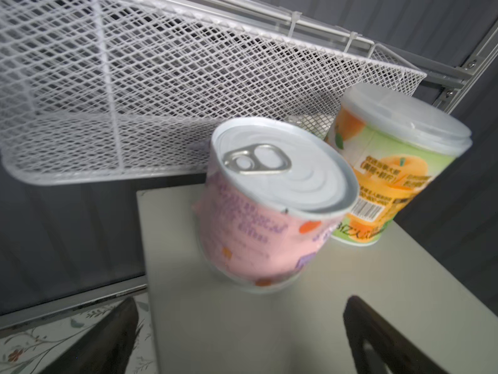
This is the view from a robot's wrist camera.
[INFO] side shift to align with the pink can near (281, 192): right by 1.8 cm
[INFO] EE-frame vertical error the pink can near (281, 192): up by 4.8 cm
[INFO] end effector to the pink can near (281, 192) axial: 1.5 cm
